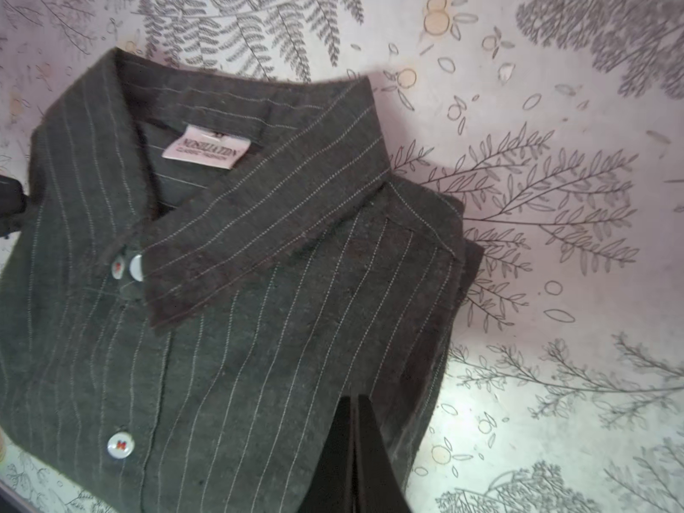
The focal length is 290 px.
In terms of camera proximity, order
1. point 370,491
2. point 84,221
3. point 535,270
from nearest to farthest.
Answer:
point 370,491, point 535,270, point 84,221

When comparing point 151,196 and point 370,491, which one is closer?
point 370,491

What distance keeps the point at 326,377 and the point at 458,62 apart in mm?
142

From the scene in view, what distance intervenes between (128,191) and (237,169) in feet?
0.18

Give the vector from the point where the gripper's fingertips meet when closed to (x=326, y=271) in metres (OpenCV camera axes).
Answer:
(-0.009, -0.043, 0.030)

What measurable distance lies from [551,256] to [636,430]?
74mm

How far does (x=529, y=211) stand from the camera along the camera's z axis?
11.9cm

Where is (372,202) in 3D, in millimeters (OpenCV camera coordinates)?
(14, -22, 125)

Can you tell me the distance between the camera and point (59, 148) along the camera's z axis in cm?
14.9

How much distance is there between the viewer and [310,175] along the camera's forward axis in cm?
12.1

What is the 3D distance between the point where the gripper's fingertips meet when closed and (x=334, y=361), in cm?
3.3

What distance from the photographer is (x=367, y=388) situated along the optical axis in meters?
0.13

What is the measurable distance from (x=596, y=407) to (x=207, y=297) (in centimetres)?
16.8

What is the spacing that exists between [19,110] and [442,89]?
0.30 meters

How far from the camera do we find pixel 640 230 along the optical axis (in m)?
0.11

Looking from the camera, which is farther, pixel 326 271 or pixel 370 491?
pixel 326 271

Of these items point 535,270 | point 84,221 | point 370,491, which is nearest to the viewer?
point 370,491

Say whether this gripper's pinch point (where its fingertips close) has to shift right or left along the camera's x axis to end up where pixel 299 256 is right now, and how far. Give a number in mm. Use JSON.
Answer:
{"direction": "left", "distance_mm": 21}

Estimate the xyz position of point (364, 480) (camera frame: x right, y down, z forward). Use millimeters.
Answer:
(5, 45, 62)

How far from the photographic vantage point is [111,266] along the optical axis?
0.14 meters

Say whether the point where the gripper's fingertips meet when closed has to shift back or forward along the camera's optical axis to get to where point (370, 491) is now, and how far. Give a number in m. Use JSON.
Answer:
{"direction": "back", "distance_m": 0.036}

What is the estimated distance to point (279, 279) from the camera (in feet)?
0.42

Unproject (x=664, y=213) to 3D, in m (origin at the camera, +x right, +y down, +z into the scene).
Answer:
(0.124, -0.016, 0.104)

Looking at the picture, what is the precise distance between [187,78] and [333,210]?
115 mm

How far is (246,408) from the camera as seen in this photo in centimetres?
13.3

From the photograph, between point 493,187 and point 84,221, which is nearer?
point 493,187

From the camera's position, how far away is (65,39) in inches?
7.82
